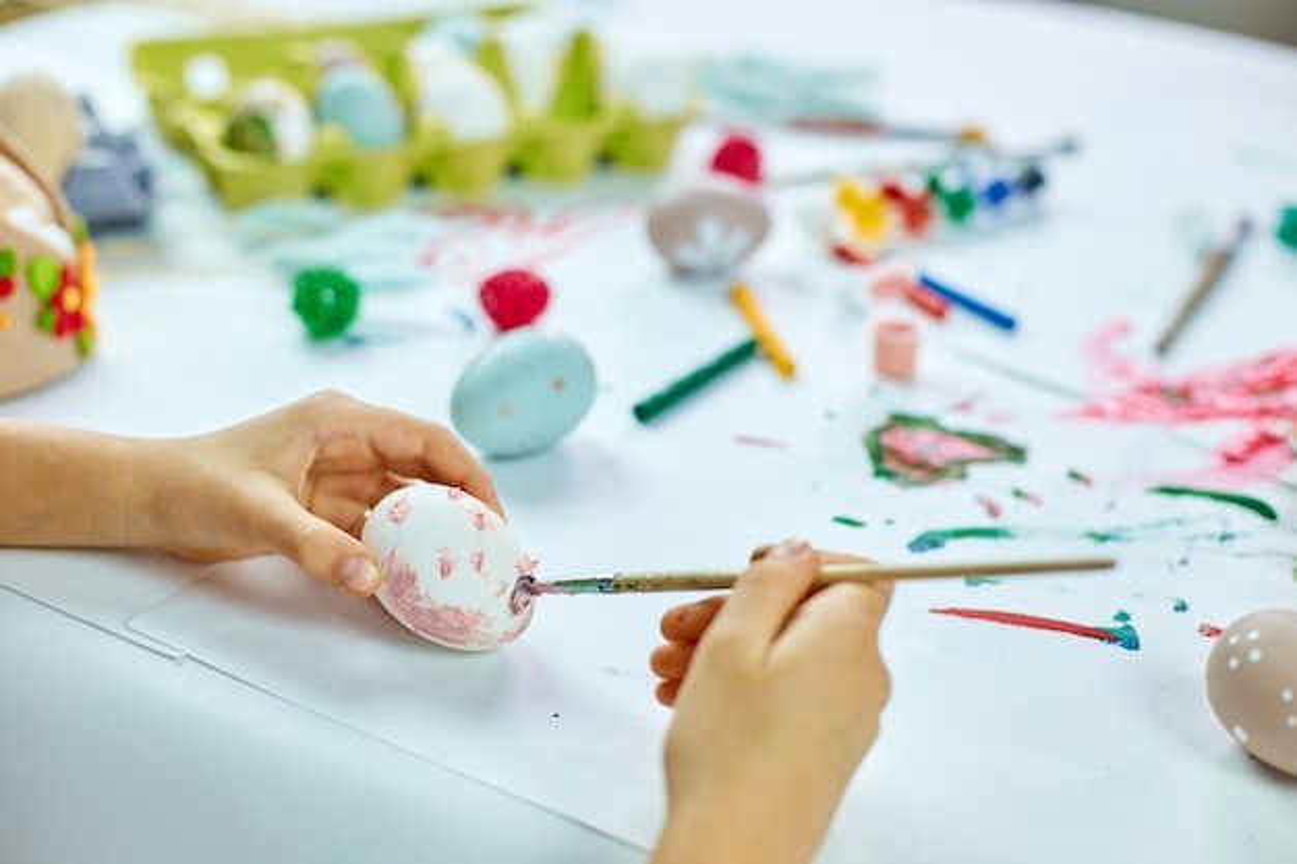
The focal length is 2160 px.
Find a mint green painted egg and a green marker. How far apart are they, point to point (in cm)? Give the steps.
Mint green painted egg: pixel (523, 392), depth ~ 79.6 cm
Green marker: pixel (695, 382), depth ~ 86.0 cm
Offset in the image plane ~ 6.5 cm
Depth offset = 86.0 - 79.6 = 6.4 cm
Straight-line distance = sqrt(offset in the image plane**2 + depth offset**2) = sqrt(6.5**2 + 6.4**2) = 9.1 cm
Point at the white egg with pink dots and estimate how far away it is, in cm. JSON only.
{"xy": [448, 566], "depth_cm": 67.9}
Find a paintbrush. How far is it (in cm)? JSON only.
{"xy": [821, 579], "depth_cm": 63.8}
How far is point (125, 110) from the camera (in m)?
1.124
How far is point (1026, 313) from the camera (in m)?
0.935
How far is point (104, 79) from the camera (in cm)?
116.2
